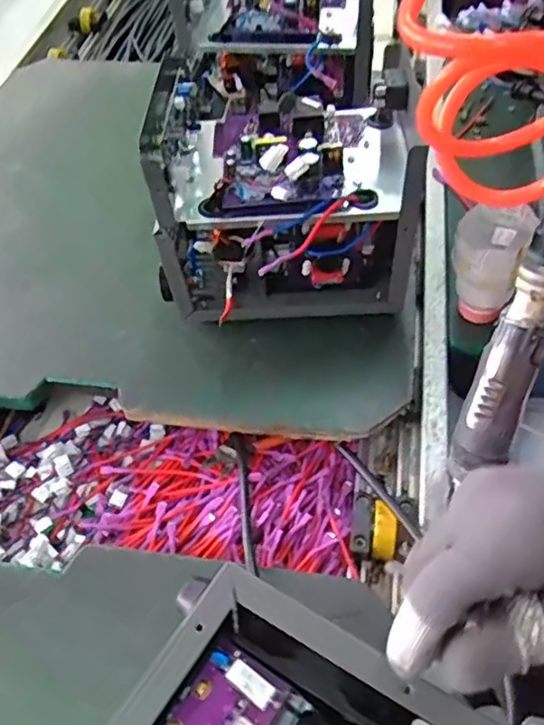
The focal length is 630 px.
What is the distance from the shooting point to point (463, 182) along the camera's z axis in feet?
1.121

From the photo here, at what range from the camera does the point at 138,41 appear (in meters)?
1.064

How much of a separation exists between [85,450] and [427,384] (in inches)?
13.13

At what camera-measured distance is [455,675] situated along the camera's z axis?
24.9 cm

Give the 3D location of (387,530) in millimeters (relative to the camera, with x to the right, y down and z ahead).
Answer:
(92, 134, 500)

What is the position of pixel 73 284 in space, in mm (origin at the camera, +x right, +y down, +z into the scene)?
(-200, -78, 638)

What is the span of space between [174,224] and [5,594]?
0.993ft

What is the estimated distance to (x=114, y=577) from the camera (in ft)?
1.537

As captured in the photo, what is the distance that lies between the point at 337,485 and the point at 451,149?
1.085ft

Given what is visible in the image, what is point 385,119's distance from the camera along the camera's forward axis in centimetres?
56.8

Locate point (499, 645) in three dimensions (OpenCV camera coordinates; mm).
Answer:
(90, 112, 249)

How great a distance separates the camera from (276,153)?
43.7 cm

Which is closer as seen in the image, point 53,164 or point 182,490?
point 182,490

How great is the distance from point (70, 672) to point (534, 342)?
38.4cm

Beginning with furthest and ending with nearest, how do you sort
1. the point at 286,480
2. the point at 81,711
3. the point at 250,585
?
1. the point at 286,480
2. the point at 81,711
3. the point at 250,585

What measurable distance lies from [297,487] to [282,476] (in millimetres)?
25

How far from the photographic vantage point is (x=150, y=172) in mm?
473

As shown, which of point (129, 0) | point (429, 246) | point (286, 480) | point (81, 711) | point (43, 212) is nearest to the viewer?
point (81, 711)

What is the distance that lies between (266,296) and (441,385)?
17.8cm

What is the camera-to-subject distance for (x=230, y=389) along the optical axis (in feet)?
1.920

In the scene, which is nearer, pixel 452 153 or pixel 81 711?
pixel 452 153

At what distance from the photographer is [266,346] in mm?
589

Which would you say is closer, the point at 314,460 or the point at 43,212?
the point at 314,460
